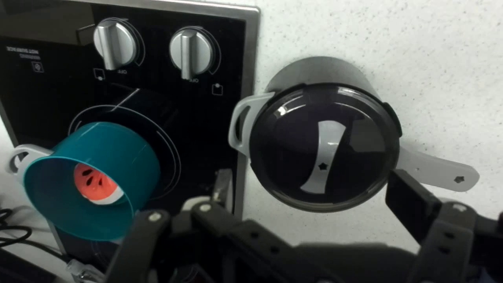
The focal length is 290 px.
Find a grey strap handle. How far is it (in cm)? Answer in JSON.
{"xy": [329, 147], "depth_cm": 20.3}
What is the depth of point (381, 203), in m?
0.353
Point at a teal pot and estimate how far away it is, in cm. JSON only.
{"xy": [114, 149], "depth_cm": 29.0}
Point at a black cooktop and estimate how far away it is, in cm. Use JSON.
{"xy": [39, 102], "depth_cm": 32.8}
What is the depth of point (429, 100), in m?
0.275
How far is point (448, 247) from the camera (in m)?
0.086
